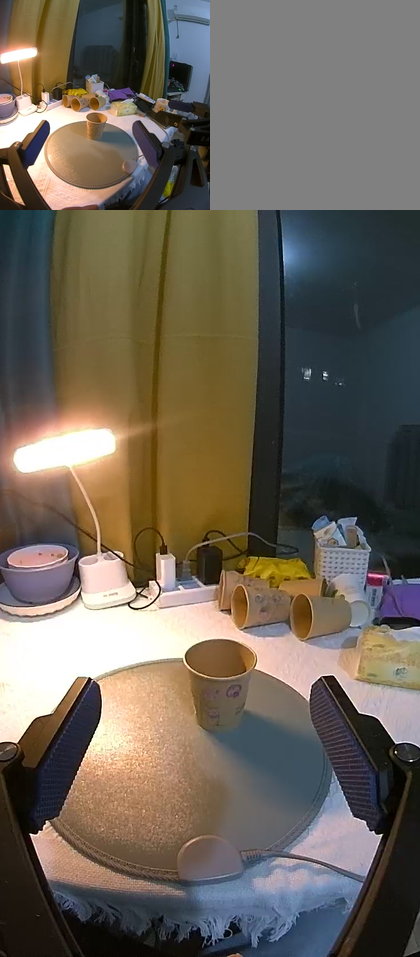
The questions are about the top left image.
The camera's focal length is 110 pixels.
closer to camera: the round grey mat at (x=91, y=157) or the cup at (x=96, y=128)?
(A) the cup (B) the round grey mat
B
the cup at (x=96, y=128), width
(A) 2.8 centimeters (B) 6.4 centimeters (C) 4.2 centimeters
B
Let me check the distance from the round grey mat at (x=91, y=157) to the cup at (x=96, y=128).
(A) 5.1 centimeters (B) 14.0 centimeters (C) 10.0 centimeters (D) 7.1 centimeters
C
